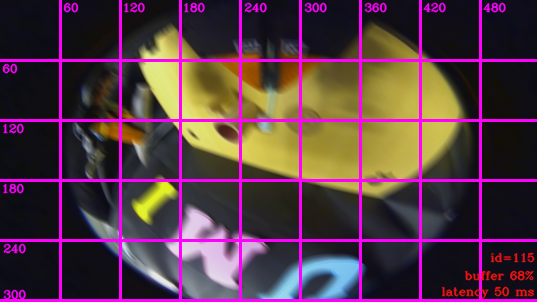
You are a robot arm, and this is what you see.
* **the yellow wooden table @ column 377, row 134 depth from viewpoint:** 24 cm
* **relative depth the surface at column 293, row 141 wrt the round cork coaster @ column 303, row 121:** 8 cm
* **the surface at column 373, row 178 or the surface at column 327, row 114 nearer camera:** the surface at column 327, row 114
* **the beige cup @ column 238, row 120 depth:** 27 cm
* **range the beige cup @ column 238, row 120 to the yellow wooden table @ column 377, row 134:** 32 cm
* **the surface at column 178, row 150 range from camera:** 71 cm
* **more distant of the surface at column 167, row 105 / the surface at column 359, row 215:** the surface at column 167, row 105
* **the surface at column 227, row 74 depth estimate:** 26 cm
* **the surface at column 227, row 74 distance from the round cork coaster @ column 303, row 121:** 22 cm
